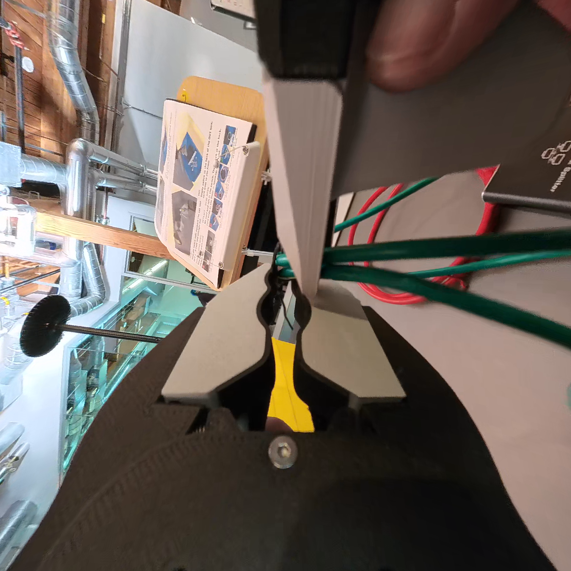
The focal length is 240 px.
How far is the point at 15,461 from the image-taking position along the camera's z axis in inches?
110.27

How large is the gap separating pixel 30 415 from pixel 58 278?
1.768m

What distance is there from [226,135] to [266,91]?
404 millimetres

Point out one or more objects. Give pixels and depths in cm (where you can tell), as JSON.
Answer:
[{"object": "green cord", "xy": [448, 247]}, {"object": "yellow bin", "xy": [284, 371], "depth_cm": 37.1}, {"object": "printed instruction sheet", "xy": [200, 185], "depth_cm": 44.4}, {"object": "red cord", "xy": [352, 235]}, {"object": "dark flat box", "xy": [448, 123], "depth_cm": 5.1}]

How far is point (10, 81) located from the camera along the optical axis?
2531 millimetres

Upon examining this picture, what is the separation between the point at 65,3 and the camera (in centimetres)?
211.5

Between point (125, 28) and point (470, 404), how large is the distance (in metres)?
5.323

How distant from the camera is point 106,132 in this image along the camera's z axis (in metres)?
3.513

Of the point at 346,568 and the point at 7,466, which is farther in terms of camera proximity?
the point at 7,466

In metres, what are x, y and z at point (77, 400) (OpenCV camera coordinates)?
(-3.344, 1.852, 3.851)

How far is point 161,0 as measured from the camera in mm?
4818

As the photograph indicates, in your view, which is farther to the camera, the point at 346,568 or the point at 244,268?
the point at 244,268

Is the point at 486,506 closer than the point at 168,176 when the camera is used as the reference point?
Yes

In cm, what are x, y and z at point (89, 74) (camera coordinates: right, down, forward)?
(-236.7, -254.6, 288.7)

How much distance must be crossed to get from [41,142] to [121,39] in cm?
178.7

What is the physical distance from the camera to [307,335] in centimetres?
8.1

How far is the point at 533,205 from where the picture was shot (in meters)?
0.129

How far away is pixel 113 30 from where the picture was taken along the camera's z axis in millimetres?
3233
